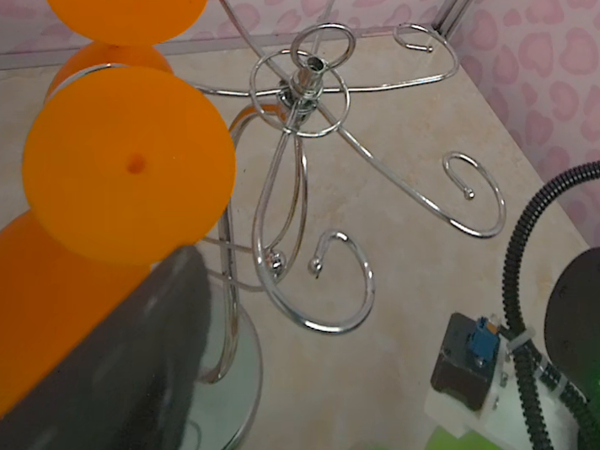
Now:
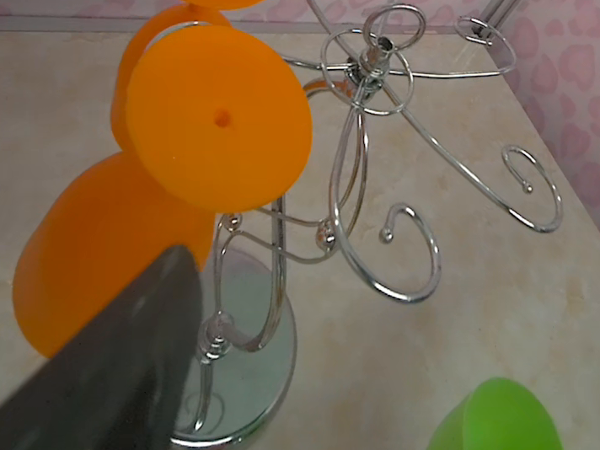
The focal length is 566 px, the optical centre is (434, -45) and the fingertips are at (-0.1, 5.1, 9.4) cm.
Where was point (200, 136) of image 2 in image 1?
[111, 187]
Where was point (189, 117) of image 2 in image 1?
[98, 167]
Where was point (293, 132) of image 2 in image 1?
[214, 171]
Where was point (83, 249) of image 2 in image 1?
[5, 311]
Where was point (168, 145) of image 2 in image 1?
[75, 201]
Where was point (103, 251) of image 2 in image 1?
[26, 310]
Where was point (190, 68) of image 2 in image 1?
[99, 115]
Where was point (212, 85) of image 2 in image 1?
[123, 130]
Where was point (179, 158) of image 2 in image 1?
[87, 214]
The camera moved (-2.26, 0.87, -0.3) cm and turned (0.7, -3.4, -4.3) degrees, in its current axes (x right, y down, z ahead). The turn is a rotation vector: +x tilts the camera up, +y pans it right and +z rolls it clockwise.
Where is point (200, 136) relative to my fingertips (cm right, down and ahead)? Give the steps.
Match in image 1: (111, 187)
Lens distortion: small
Corrected for the turn = (111, 187) rotated by (-0.7, 3.4, 4.3) degrees = (137, 165)
Shift in x = 137 - 200 = -63 px
Pixels from centre = 137 - 434 = -297 px
Depth = (focal length * move right - pixels from centre * move ahead) / shift = (566 * (-2.26) - (-297) * (-0.3)) / (-63) = (-1279.16 - 89.1) / (-63) = -1368.26 / (-63) = 21.7 cm
Right of the camera ~ -8.9 cm
Down from the camera ~ 6.5 cm
Offset = (right, down, depth) - fingertips = (-8.9, 6.5, 21.7) - (-0.1, 5.1, 9.4) = (-8.8, 1.4, 12.3) cm
Would the fingertips close on that exact spot? no
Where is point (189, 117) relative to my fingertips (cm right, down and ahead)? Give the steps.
Match in image 1: (98, 167)
Lens distortion: small
Corrected for the turn = (98, 167) rotated by (-0.7, 3.4, 4.3) degrees = (126, 144)
Shift in x = 126 - 189 = -63 px
Pixels from centre = 126 - 434 = -308 px
Depth = (focal length * move right - pixels from centre * move ahead) / shift = (566 * (-2.26) - (-308) * (-0.3)) / (-63) = (-1279.16 - 92.4) / (-63) = -1371.56 / (-63) = 21.8 cm
Right of the camera ~ -9.4 cm
Down from the camera ~ 5.8 cm
Offset = (right, down, depth) - fingertips = (-9.4, 5.8, 21.8) - (-0.1, 5.1, 9.4) = (-9.3, 0.7, 12.4) cm
Would the fingertips close on that exact spot? no
